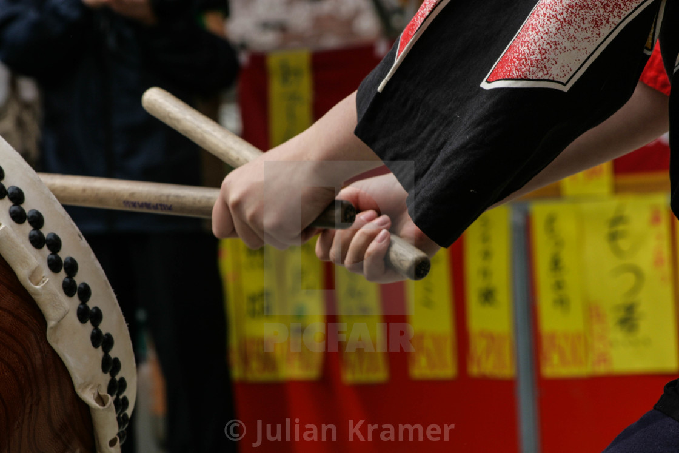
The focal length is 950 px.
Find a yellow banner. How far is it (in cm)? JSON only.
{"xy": [560, 290], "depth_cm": 183.7}
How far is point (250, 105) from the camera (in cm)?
198.0
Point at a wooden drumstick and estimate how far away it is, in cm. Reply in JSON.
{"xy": [147, 197], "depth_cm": 111.0}
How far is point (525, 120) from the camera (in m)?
0.862
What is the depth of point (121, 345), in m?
0.972
